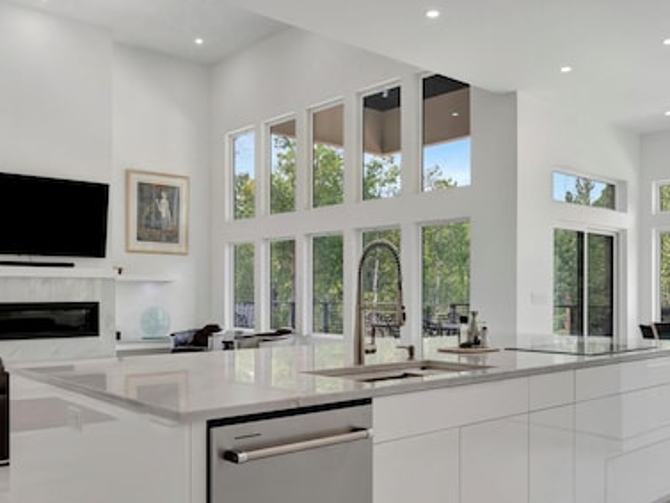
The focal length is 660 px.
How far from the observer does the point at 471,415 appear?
224cm

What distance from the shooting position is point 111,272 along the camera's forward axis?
367 inches

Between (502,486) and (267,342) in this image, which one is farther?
(267,342)

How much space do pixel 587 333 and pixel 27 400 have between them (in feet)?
23.2

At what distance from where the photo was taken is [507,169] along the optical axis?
701 cm

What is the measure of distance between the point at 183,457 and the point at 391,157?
710cm

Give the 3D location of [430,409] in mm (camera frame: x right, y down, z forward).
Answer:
(312, 514, 2108)

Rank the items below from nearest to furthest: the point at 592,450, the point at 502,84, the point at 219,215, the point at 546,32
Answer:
the point at 592,450, the point at 546,32, the point at 502,84, the point at 219,215

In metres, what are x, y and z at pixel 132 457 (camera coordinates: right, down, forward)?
(-0.53, 0.54, 1.71)

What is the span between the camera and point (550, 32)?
17.9ft

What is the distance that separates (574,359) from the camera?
279cm

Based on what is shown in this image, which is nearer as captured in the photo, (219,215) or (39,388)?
(39,388)

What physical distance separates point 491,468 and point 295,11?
12.6ft

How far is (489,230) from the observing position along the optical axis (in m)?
7.13

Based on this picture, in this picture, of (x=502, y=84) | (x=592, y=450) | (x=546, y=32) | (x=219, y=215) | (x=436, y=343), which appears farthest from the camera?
(x=219, y=215)

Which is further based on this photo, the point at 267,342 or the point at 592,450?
the point at 267,342

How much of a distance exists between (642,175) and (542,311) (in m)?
2.97

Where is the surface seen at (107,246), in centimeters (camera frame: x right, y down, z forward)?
(-320, -6, 941)

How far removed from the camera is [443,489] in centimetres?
212

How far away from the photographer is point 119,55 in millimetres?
10357

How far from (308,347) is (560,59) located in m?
4.13

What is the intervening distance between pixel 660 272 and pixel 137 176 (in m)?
7.63

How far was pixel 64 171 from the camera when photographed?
9148 millimetres
